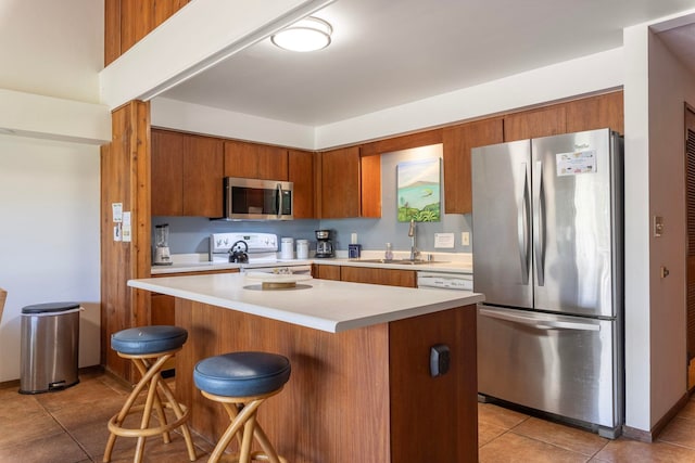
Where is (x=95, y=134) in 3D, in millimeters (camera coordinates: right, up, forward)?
(-1990, 762, 3537)

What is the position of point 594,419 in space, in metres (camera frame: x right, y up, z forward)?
(1.41, -1.08, 2.57)

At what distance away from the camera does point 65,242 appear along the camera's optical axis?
368cm

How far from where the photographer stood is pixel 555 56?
310cm

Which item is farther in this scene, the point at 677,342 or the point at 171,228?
the point at 171,228

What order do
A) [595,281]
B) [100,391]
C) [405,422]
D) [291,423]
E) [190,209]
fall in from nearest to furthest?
[405,422] → [291,423] → [595,281] → [100,391] → [190,209]

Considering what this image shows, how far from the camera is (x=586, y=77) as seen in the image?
308 cm

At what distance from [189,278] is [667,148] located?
3.03 meters

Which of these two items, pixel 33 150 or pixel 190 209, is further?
pixel 190 209

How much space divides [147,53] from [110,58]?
828mm

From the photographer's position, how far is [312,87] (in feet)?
12.3

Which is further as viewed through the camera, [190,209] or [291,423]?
[190,209]

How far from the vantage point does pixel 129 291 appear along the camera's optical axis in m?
3.35

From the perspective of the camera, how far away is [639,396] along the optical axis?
252 cm

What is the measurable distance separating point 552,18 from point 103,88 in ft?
11.2

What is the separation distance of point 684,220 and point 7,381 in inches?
199

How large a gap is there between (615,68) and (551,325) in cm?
175

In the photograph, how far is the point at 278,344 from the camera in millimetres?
2100

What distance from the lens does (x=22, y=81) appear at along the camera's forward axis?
3389mm

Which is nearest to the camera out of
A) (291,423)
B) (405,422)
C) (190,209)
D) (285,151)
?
(405,422)

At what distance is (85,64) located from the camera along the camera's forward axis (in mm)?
3699

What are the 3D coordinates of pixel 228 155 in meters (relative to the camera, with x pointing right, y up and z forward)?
(-1.17, 0.75, 4.43)

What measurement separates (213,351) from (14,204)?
2.22m
